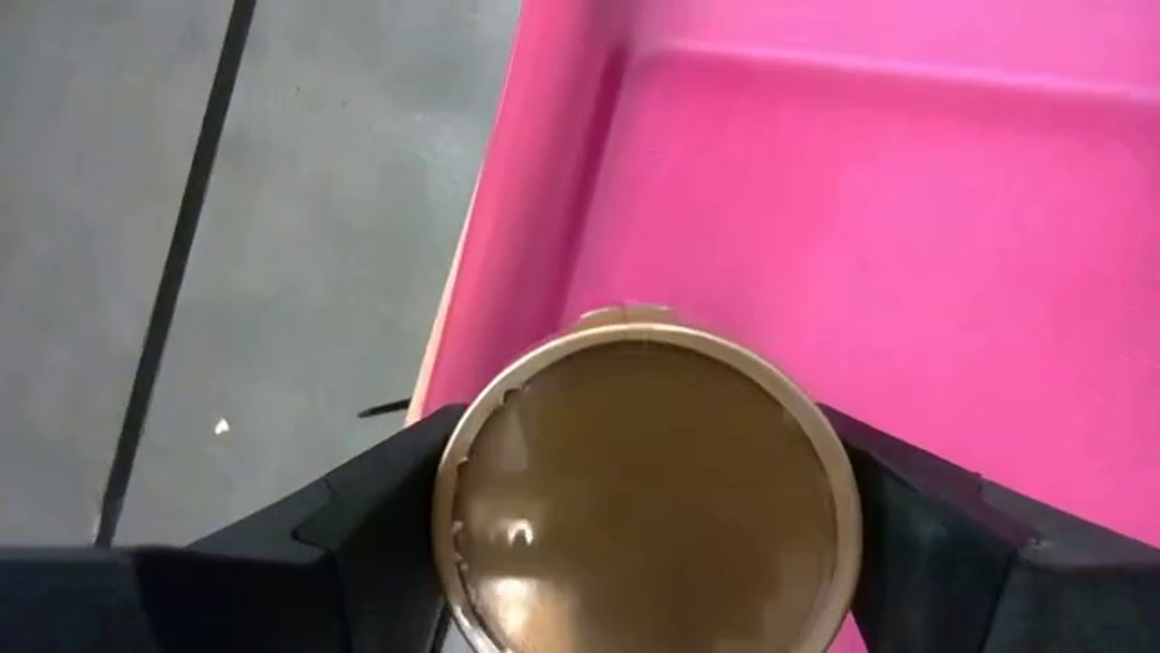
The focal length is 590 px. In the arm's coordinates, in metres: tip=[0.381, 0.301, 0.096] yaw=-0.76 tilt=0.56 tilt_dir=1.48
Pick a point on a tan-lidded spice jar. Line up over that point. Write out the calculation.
Tan-lidded spice jar: pixel (646, 490)
Where the gripper would land: (638, 433)
Gap right in the image ≈ 0.007 m
Gap up in the image ≈ -0.006 m
Image right, in the arm's axes = (cos(yaw), sin(yaw)) = (cos(-0.76), sin(-0.76)) = (0.725, -0.689)
Image up, in the arm's axes = (-sin(yaw), cos(yaw)) = (0.689, 0.725)
Move = gap right · image right + gap up · image up = 0.007 · (0.725, -0.689) + (-0.006) · (0.689, 0.725) = (0.001, -0.009) m
Target = tip + move = (0.381, 0.301) + (0.001, -0.009) = (0.382, 0.292) m
Distance to move = √(0.001² + (-0.009)²) = 0.009 m
Lined up before the move (within 0.02 m)? 0.009 < 0.02, so yes
